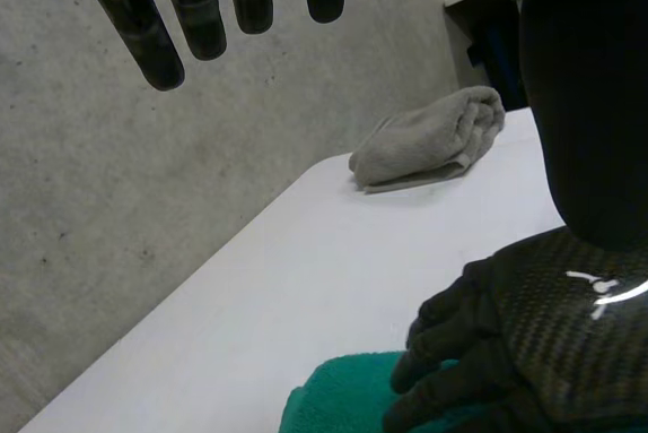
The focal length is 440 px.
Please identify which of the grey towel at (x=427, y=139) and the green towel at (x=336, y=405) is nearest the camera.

The green towel is the nearer one.

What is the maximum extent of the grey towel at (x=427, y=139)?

close to 24.0 centimeters

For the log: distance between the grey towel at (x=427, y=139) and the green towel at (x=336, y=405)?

Estimated: 38.5 centimeters.

